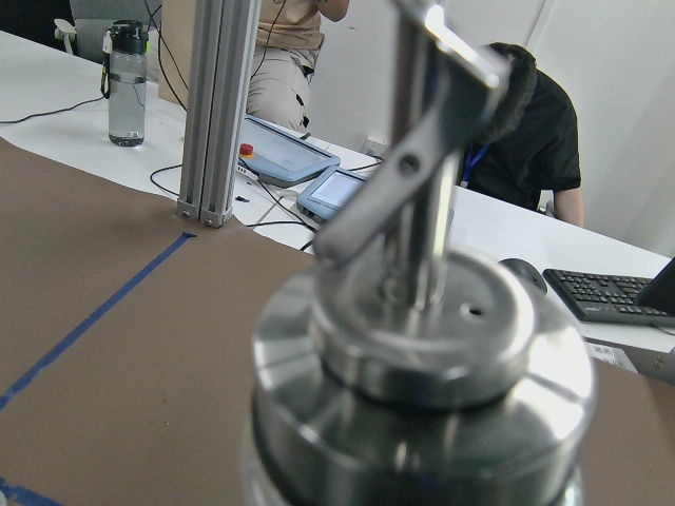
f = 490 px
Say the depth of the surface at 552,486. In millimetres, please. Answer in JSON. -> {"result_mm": 129}
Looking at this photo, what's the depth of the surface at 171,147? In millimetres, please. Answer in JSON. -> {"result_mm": 1065}
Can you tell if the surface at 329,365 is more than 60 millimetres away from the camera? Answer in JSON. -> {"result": true}
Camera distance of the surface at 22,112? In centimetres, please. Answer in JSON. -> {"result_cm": 103.2}
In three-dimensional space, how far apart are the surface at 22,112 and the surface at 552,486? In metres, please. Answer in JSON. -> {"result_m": 1.213}
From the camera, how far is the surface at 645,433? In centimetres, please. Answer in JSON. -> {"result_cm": 53.5}
